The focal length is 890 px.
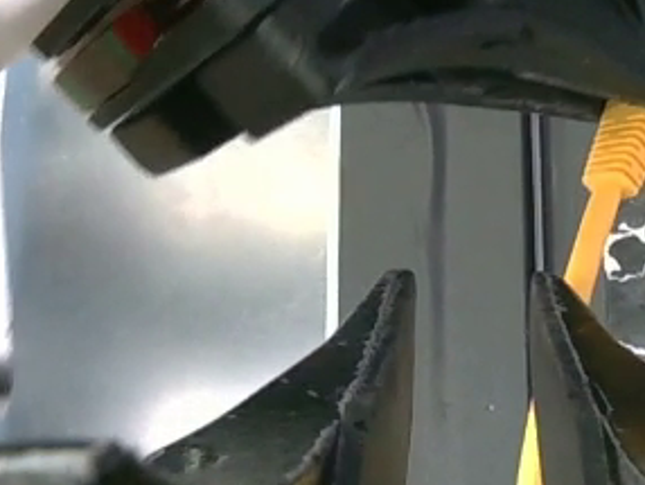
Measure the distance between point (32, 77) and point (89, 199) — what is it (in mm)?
133

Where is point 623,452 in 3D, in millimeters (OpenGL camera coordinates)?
(25, -18, -73)

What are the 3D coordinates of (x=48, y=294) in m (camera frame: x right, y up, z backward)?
(-0.197, -0.037, -0.698)

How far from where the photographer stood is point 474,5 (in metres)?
0.128

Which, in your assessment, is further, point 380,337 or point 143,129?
point 143,129

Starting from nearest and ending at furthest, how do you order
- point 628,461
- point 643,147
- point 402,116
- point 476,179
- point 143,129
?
point 628,461 → point 143,129 → point 643,147 → point 476,179 → point 402,116

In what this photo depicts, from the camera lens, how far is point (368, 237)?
51.8 centimetres

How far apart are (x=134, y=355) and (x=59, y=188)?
156 millimetres

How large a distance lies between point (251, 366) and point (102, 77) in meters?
0.441

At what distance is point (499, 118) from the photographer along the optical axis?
472 mm

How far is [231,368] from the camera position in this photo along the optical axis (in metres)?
0.574

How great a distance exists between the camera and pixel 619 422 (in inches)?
3.19

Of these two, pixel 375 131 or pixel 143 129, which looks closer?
pixel 143 129

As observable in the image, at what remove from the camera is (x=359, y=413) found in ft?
0.294

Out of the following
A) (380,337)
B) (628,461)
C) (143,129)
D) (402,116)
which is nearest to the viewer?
(628,461)

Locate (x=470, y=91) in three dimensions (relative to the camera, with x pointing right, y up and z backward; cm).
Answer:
(2.8, 2.8, -16.4)

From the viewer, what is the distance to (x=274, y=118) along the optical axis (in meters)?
0.113

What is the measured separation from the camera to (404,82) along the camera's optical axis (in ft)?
0.511

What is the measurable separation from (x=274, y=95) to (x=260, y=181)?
1.541ft

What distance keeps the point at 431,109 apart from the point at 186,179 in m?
0.197

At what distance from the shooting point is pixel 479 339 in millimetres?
466

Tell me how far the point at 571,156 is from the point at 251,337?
0.232 metres

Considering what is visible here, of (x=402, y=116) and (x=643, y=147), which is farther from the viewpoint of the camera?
(x=402, y=116)
